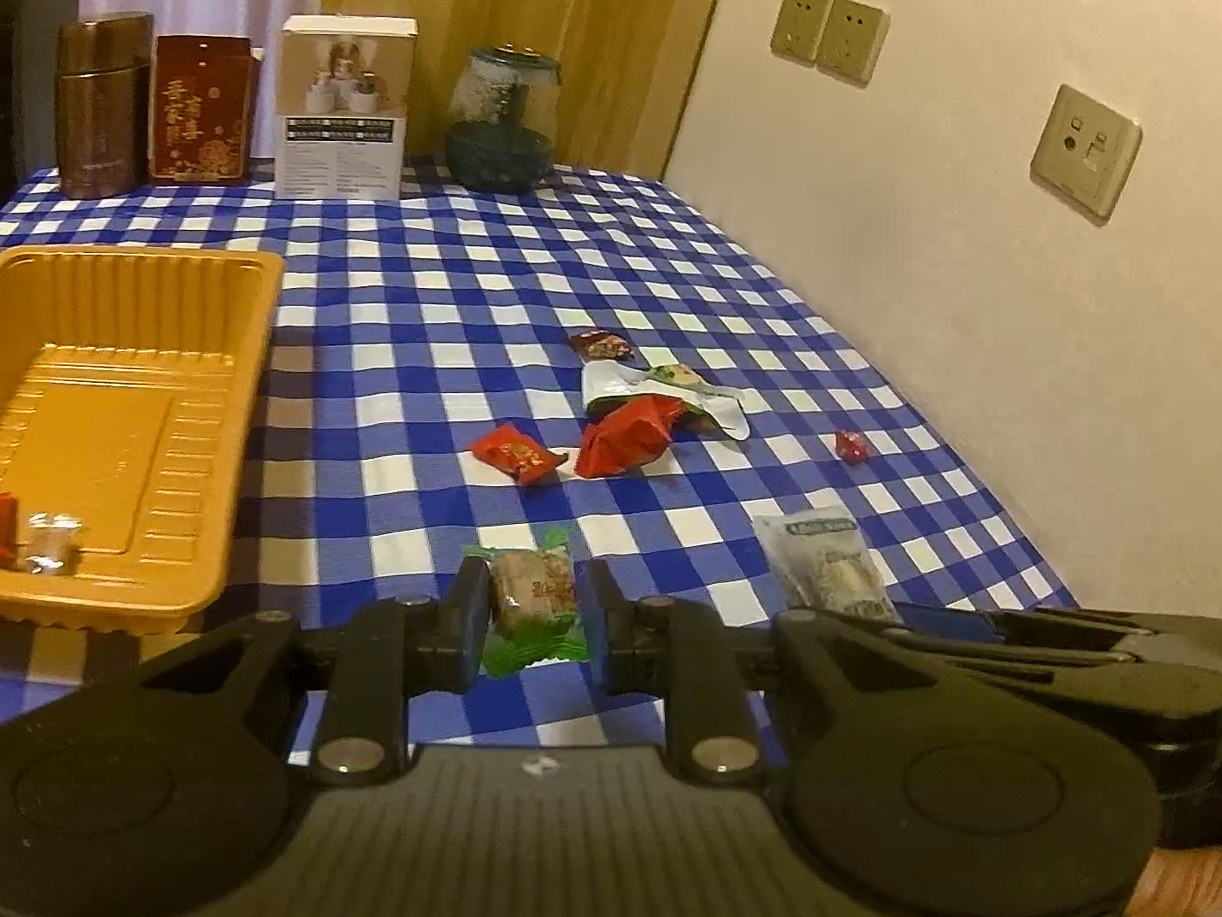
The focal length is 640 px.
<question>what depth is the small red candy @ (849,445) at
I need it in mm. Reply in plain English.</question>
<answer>Seen from the camera, the small red candy @ (849,445) lies at a depth of 432 mm.</answer>
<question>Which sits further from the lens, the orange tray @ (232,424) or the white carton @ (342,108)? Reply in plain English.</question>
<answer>In this photo, of the white carton @ (342,108) and the orange tray @ (232,424), the more distant one is the white carton.</answer>
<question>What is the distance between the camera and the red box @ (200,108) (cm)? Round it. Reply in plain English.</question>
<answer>The camera sees the red box @ (200,108) at a depth of 54 cm.</answer>
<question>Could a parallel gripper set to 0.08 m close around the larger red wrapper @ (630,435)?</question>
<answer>yep</answer>
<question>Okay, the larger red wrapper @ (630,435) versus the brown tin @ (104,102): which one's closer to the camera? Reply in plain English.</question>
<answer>Comparing how far the larger red wrapper @ (630,435) and the brown tin @ (104,102) are from the camera, the nearer is the larger red wrapper.</answer>
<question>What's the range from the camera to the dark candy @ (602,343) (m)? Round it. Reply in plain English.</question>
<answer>The depth of the dark candy @ (602,343) is 0.47 m.</answer>
